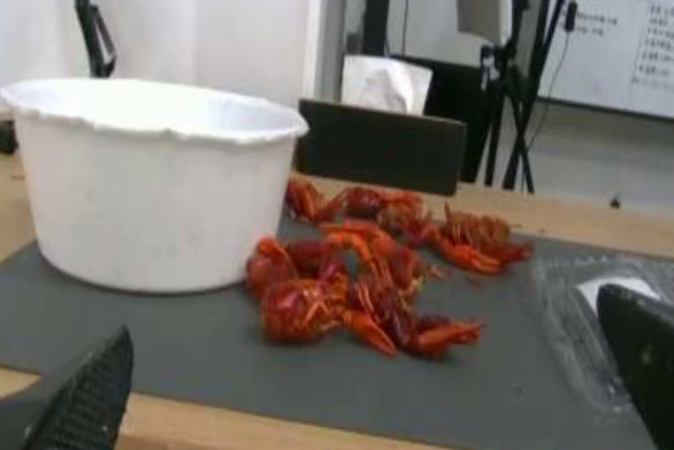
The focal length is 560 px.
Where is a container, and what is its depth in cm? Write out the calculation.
Position in the image: (155, 180)
Endpoints: (24, 172), (280, 202)
Size in pixels = sqrt((280 - 24)^2 + (202 - 172)^2) = 258 px
Real size ≈ 17.9 cm
Distance from the camera = focal length * real size / size in pixels = 560 * 17.9 / 258 = 38.9 cm
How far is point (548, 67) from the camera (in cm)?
251.3
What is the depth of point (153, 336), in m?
0.34
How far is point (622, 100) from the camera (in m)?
2.53
